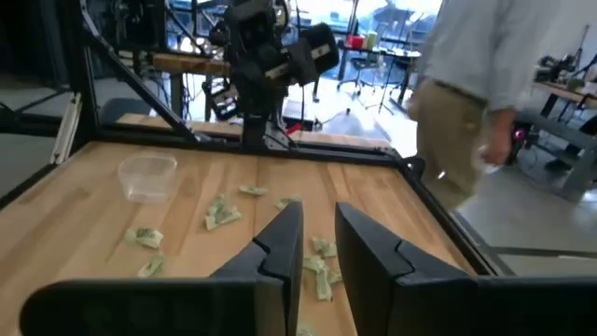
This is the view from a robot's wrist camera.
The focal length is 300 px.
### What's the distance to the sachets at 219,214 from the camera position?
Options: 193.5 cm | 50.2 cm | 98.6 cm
50.2 cm

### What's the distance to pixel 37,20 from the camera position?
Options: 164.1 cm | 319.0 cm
319.0 cm

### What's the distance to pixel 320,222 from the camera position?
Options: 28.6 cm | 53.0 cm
53.0 cm

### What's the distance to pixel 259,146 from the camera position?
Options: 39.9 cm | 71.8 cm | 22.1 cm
71.8 cm

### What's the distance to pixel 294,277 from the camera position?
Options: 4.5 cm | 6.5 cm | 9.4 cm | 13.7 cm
6.5 cm

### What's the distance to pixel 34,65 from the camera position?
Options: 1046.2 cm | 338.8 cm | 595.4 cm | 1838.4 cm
338.8 cm

